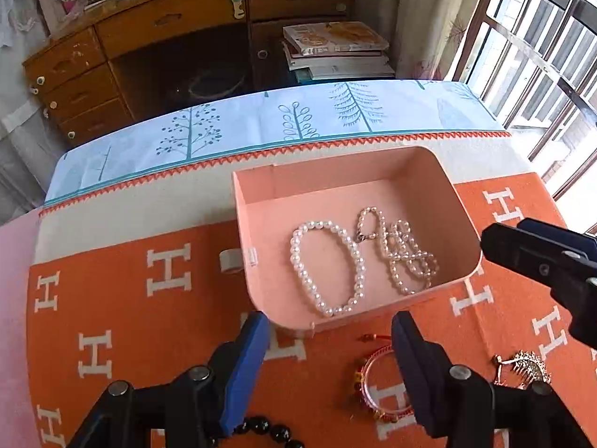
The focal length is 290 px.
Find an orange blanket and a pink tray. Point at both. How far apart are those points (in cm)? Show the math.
Orange blanket: pixel (149, 342), depth ≈ 19.5 cm
Pink tray: pixel (329, 176), depth ≈ 25.6 cm
Difference across the image ≈ 20.6 cm
Depth difference = 25.6 - 19.5 = 6.1 cm
Straight-line distance = √(difference across the image² + depth difference²) = √(20.6² + 6.1²) = 21.5 cm
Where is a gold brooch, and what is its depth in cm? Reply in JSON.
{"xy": [523, 366], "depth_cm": 20.3}
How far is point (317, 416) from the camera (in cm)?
18.4
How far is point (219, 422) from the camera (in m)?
0.061
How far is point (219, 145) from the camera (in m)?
0.294
